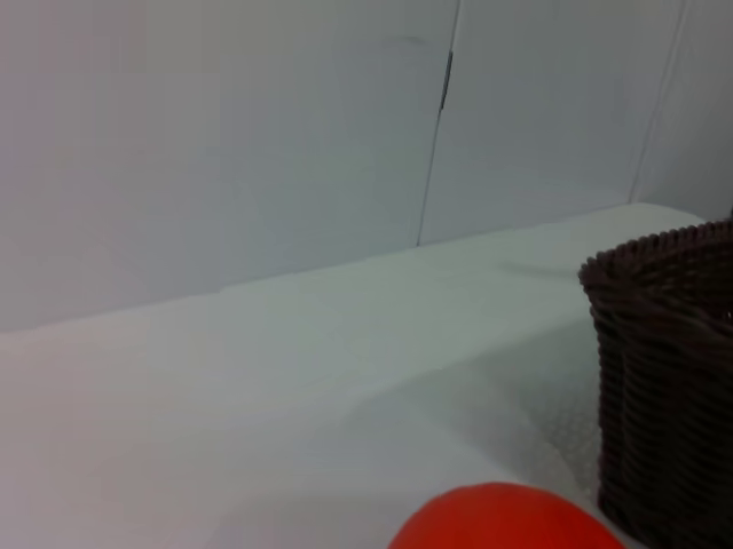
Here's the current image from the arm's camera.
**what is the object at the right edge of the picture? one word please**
basket

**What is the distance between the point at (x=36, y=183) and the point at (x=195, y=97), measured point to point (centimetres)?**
9.4 centimeters

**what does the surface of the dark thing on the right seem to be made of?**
it looks like woven wicker or plastic strands.

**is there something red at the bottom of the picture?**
yes, there is

